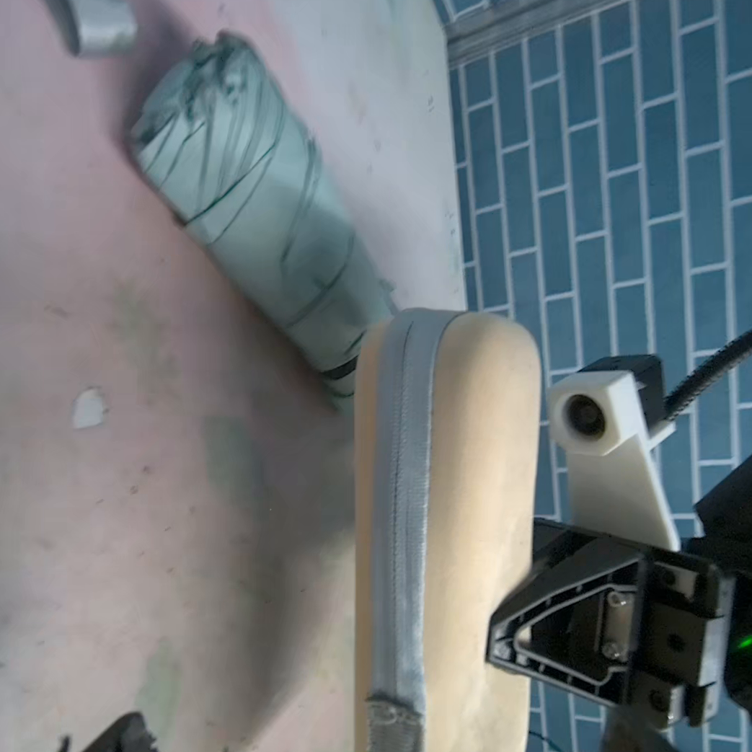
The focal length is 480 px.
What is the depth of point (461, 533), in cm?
14.7
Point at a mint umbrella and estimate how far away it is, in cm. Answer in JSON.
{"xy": [253, 201], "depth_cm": 16.3}
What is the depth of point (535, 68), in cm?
61.6
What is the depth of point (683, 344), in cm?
59.1
